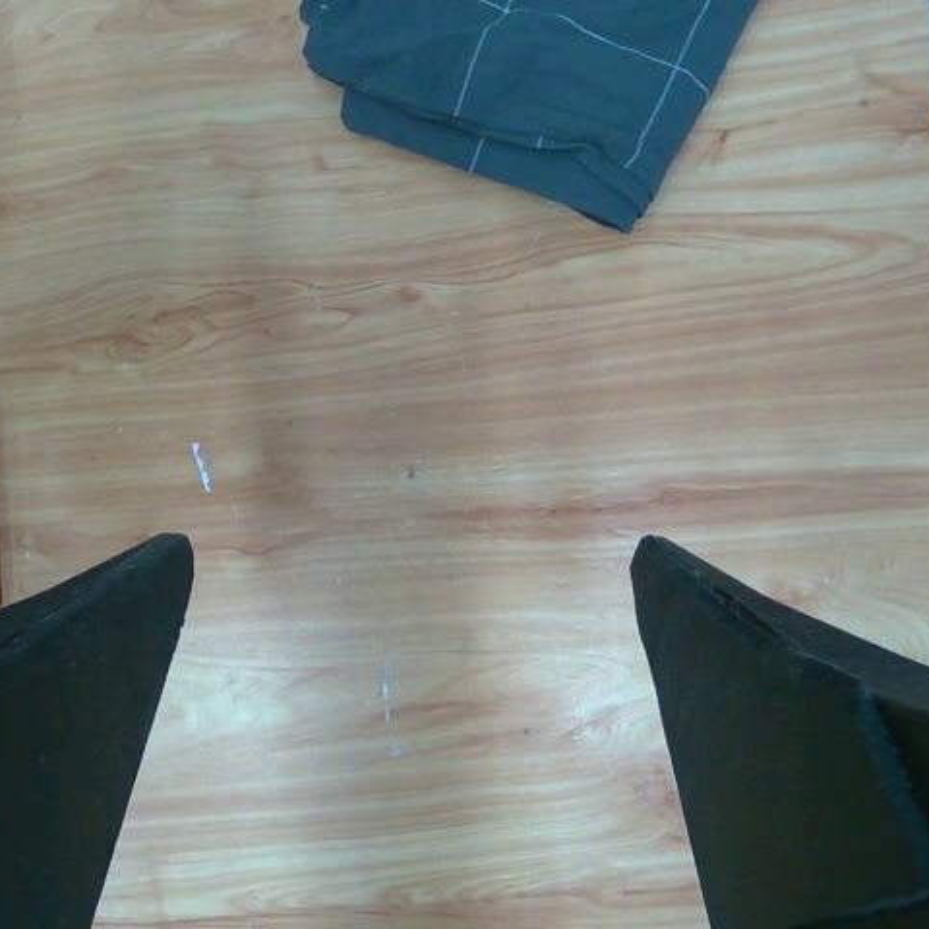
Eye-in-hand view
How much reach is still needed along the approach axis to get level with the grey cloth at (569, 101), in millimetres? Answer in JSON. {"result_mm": 262}
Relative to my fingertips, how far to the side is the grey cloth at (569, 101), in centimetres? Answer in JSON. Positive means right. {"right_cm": 6.5}
